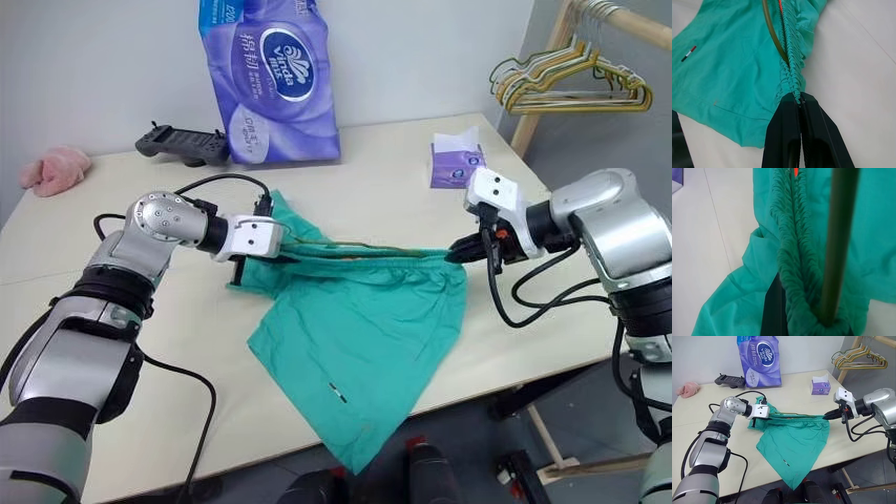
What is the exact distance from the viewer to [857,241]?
5.43 inches

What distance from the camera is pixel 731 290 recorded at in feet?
0.454

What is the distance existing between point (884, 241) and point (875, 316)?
0.070 meters

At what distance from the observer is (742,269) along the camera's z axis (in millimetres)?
147

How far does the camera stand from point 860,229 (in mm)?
140

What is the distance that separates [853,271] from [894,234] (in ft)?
0.167

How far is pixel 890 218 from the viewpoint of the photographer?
132 mm

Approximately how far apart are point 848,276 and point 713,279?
7.73 inches

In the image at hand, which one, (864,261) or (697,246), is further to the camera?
(697,246)

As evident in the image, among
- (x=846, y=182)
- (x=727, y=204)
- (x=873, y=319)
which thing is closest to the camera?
(x=846, y=182)

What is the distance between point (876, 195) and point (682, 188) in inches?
14.53

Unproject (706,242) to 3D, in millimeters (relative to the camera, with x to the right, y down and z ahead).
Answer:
(-132, -18, 238)

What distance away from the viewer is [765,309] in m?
0.060

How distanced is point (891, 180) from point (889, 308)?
0.120 m

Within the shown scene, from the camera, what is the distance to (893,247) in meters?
0.127

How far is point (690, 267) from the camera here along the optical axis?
9.91 inches

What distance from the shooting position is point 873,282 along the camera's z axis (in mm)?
128

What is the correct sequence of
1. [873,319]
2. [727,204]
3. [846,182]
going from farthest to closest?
[727,204] → [873,319] → [846,182]

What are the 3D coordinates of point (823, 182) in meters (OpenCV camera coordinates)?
(0.038, -0.067, 0.130)

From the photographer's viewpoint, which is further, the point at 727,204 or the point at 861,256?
the point at 727,204

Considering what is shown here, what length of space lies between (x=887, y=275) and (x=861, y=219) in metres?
0.059

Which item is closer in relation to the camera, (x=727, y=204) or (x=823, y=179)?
(x=823, y=179)

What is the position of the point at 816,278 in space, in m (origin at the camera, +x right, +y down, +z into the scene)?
(0.015, 0.012, 0.064)
